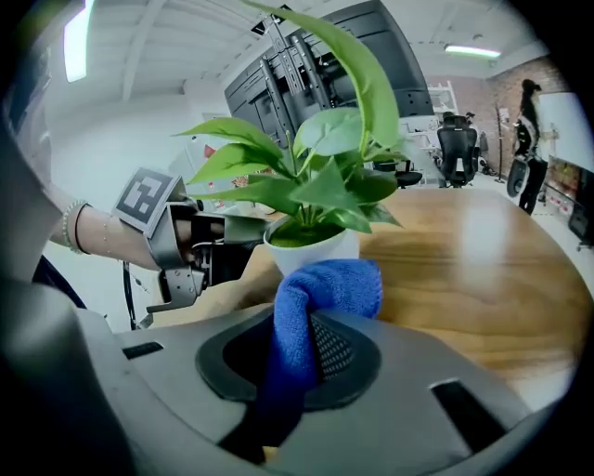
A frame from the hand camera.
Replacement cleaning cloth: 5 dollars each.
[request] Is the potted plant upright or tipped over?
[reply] Upright
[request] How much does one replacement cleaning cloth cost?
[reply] One replacement cleaning cloth costs 5 dollars.
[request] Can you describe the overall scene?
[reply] A gripper holds a cloth near a potted leafy plant on a wooden table, while an arm wearing a mechanical device with a square marker reaches in from the left. Behind the table are a large dark screen seen from the back, office chairs and a person standing at the right. The room has pale walls, a section of brick and bright ceiling lights.
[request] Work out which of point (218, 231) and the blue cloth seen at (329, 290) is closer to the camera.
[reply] blue cloth seen at (329, 290)
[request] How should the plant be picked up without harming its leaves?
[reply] Grip the pot, not the leaves
